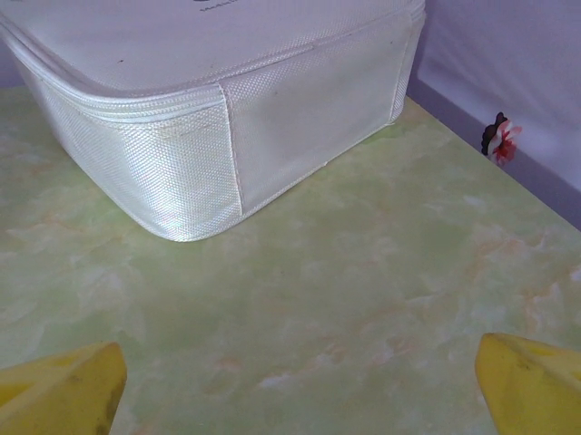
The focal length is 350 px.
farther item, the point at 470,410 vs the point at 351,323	the point at 351,323
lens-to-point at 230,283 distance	0.193 m
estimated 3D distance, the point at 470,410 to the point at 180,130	0.178 m
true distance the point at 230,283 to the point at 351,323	0.068 m
